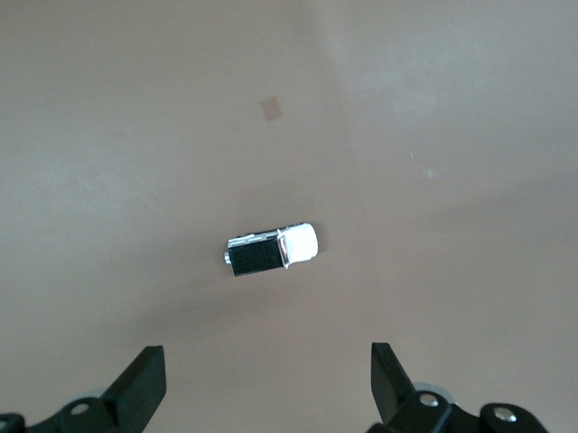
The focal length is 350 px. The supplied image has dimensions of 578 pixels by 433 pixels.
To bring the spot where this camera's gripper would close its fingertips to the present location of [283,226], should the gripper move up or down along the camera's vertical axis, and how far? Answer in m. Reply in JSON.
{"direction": "up", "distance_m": 0.053}

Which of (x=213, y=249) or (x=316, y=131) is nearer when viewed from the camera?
(x=316, y=131)

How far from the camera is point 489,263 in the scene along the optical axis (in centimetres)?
52.4

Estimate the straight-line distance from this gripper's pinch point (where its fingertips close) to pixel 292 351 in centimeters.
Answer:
42.1

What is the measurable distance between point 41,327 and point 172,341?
213mm

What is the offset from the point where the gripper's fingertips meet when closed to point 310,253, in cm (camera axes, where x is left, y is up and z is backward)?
(-3.7, 1.4, -33.6)

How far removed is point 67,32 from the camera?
0.474 meters

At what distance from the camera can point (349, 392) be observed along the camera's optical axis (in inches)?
22.46

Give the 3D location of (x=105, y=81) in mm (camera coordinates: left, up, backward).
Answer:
(261, 194, -485)

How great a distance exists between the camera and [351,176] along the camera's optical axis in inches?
19.84

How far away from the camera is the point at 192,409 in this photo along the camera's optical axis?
22.92 inches

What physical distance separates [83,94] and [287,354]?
491 millimetres

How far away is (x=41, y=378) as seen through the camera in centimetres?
57.6

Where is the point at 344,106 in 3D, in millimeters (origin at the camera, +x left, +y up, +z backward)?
(-73, 158, -486)

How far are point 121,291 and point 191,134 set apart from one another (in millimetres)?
268

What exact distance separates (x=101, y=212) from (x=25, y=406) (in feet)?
1.211

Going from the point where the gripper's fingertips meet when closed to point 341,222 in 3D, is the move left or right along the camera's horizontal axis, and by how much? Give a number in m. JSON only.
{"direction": "right", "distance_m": 0.084}

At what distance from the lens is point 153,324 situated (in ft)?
1.818

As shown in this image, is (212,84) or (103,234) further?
(103,234)

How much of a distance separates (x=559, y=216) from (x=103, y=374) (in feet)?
2.470

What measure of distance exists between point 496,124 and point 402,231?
196 mm

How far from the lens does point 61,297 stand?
0.548 m

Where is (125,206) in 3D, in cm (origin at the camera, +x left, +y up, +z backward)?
(24.8, 2.1, -51.9)

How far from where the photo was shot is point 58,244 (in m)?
0.532

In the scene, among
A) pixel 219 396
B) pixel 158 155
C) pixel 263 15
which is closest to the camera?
pixel 263 15

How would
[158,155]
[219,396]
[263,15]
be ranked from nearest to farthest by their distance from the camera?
[263,15]
[158,155]
[219,396]
